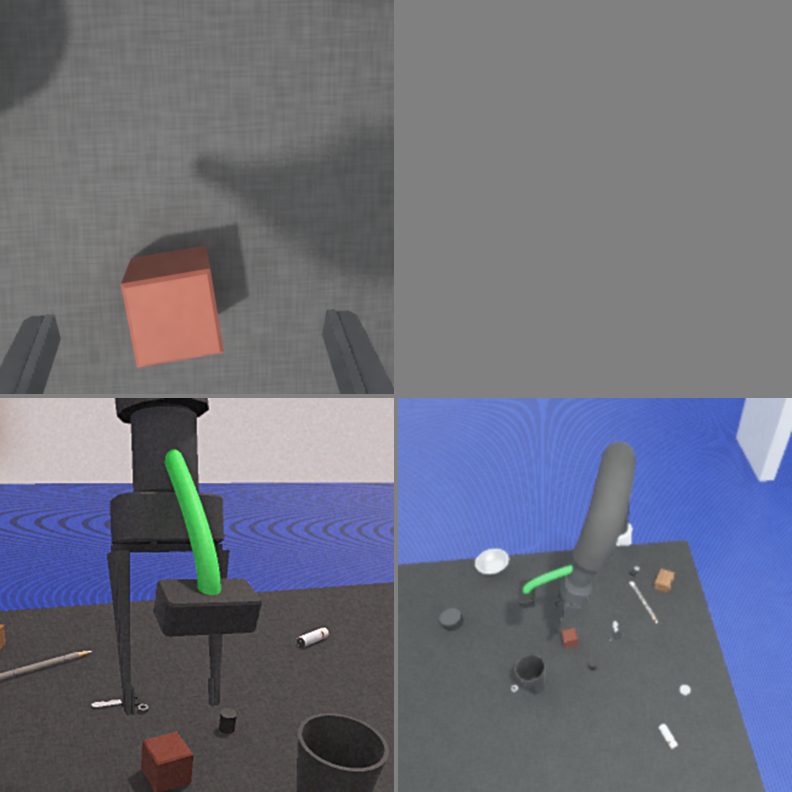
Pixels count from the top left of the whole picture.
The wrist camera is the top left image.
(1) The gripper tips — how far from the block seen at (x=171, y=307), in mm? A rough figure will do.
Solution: 62 mm from the fingertips.
